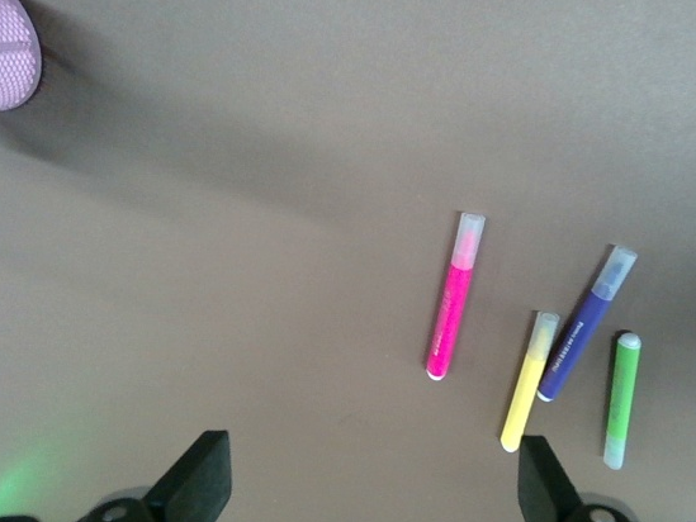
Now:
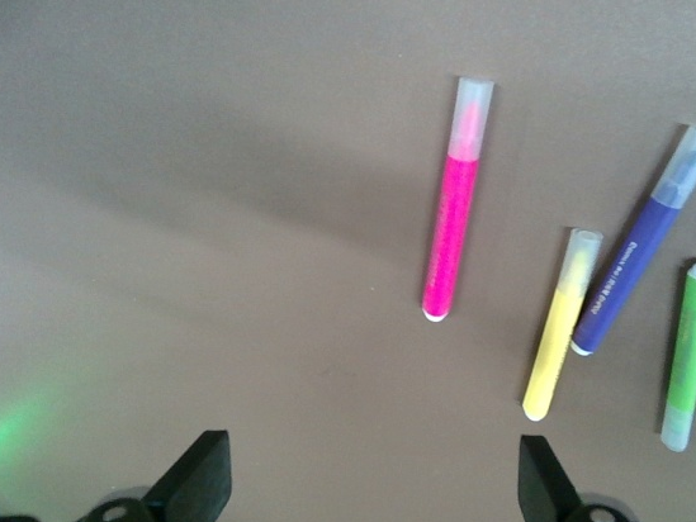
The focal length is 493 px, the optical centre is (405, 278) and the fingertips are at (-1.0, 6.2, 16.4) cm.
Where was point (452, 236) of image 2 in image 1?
[452, 319]
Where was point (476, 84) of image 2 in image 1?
[473, 219]
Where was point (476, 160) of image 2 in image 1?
[471, 268]
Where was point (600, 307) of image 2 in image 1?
[558, 366]
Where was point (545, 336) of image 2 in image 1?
[518, 388]
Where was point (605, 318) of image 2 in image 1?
[562, 374]
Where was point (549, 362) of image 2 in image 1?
[521, 407]
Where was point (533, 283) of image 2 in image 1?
[509, 350]
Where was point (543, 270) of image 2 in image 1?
[516, 341]
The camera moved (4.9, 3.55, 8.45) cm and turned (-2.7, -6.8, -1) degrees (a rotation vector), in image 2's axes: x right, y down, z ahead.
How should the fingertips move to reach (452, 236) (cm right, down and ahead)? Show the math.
In image 1: (452, 319)
Lens distortion: small
Corrected for the turn = (452, 319) rotated by (2.7, 6.8, 1) degrees = (511, 298)
Disparity in y = 298 - 236 = 62 px
Pixels from centre = 298 - 278 = 20 px
Depth = (focal length * move down - pixels from centre * move ahead) / disparity = (493 * 3.55 - 20 * 8.45) / 62 = (1750.15 - 169) / 62 = 1581.15 / 62 = 25.5 cm
Right of the camera = (x - centre x) * depth / focal length = (452 - 405) * 25.5 / 493 = 2.4 cm
Down from the camera = (y - centre y) * depth / focal length = (236 - 278) * 25.5 / 493 = -2.2 cm
From the fingertips = (right, down, depth) - fingertips = (2.4, -2.2, 25.5) - (-1.0, 6.2, 16.4) = (3.4, -8.4, 9.1) cm
Would closing now pinch that exact spot? no
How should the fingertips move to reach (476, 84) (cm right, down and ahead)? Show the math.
In image 1: (473, 219)
Lens distortion: small
Corrected for the turn = (473, 219) rotated by (2.7, 6.8, 1) degrees = (536, 195)
Disparity in y = 195 - 84 = 111 px
Pixels from centre = 195 - 278 = -83 px
Depth = (focal length * move down - pixels from centre * move ahead) / disparity = (493 * 3.55 - (-83) * 8.45) / 111 = (1750.15 - (-701.35)) / 111 = 2451.5 / 111 = 22.1 cm
Right of the camera = (x - centre x) * depth / focal length = (476 - 405) * 22.1 / 493 = 3.2 cm
Down from the camera = (y - centre y) * depth / focal length = (84 - 278) * 22.1 / 493 = -8.7 cm
From the fingertips = (right, down, depth) - fingertips = (3.2, -8.7, 22.1) - (-1.0, 6.2, 16.4) = (4.2, -14.9, 5.7) cm
Would closing now pinch that exact spot? no
